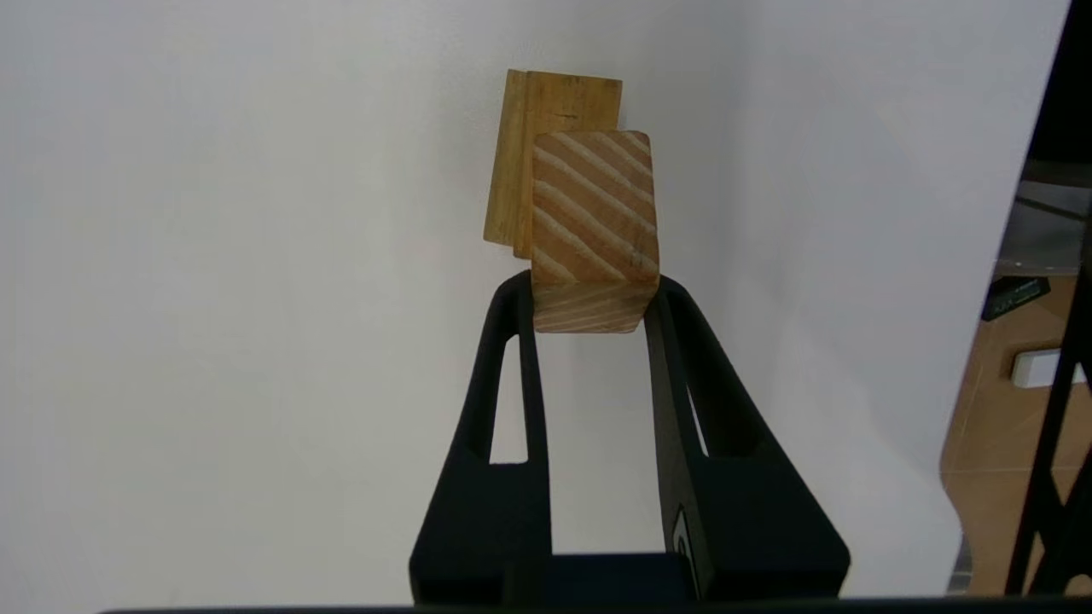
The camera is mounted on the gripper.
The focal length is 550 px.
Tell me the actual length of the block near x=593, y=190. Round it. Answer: Roughly 4 centimeters.
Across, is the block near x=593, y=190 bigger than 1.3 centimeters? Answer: Yes.
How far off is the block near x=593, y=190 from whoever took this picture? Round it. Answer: Roughly 11 centimeters.
